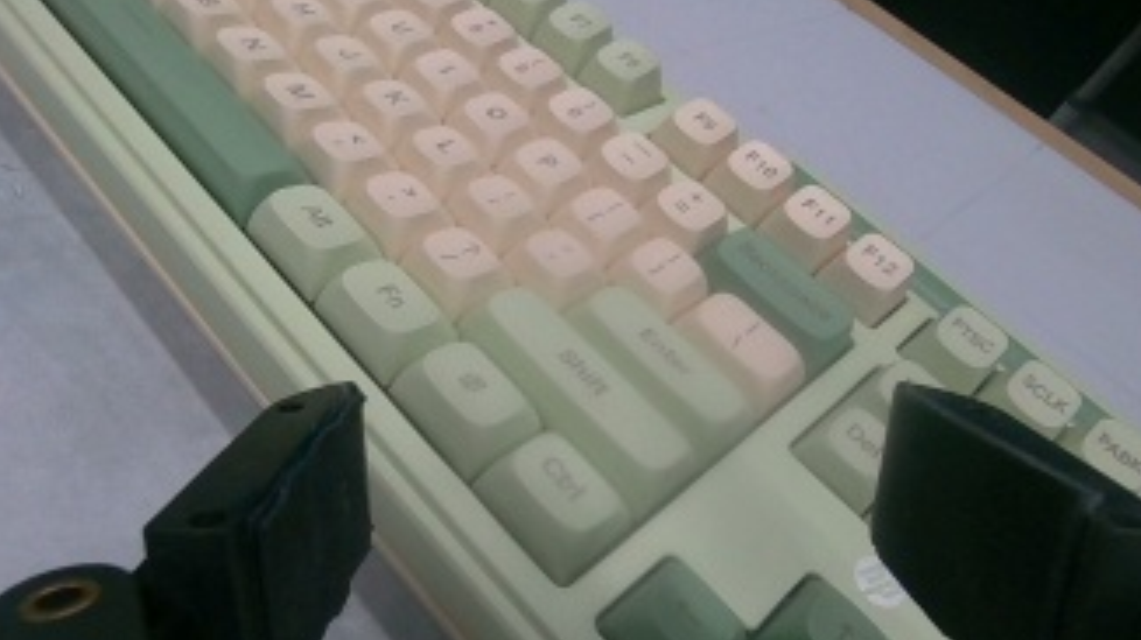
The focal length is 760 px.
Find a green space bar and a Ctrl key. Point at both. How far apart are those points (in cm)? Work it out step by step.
Green space bar: pixel (173, 85), depth ≈ 15.8 cm
Ctrl key: pixel (544, 491), depth ≈ 12.5 cm
Gap across the image ≈ 11.3 cm
Depth gap = 15.8 - 12.5 = 3.3 cm
Straight-line distance = sqrt(gap across the image^2 + depth gap^2) = sqrt(11.3^2 + 3.3^2) = 11.8 cm
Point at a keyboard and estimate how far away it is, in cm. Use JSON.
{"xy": [453, 222], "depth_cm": 16.0}
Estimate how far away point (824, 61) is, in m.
0.343
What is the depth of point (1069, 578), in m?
0.070
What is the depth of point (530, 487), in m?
0.125
